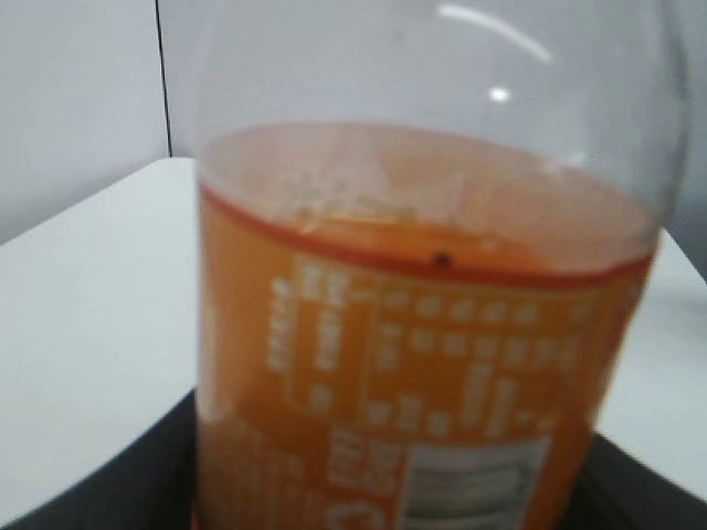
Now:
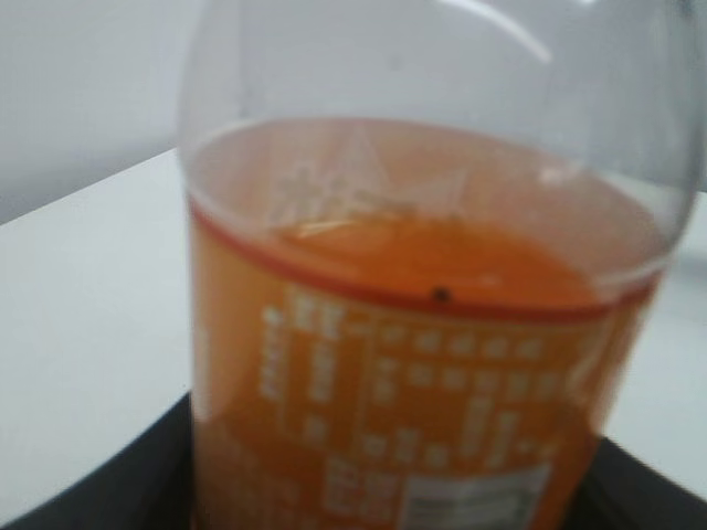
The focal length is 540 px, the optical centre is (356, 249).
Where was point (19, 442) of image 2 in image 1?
out of view
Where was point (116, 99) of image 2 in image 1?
[42, 134]
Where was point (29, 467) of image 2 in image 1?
out of view
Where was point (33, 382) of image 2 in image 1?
out of view
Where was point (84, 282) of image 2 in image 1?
[10, 356]
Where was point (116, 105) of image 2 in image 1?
[42, 140]
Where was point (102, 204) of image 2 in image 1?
[30, 257]
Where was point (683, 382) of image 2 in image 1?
[641, 418]
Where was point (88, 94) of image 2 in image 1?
[10, 131]
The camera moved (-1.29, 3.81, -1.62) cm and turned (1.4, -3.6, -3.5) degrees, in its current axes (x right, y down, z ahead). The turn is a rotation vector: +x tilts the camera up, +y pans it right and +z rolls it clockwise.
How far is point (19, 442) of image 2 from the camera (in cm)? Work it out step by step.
Same point in image 1: out of view, so can't triangulate
Depth by eye ≈ 24.0 cm
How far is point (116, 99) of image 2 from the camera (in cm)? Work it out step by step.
Same point in image 1: (42, 134)
Lens distortion: small
Without the rotation = (42, 134) rotated by (-1.4, 3.6, 3.5) degrees = (94, 134)
Disparity in y = 134 - 99 = 35 px
Pixels from centre = 134 - 249 = -115 px
Depth = (focal length × move down - pixels from centre × move ahead) / disparity = (540 × 3.81 - (-115) × (-1.62)) / 35 = (2057.4 - 186.3) / 35 = 1871.1 / 35 = 53.5 cm
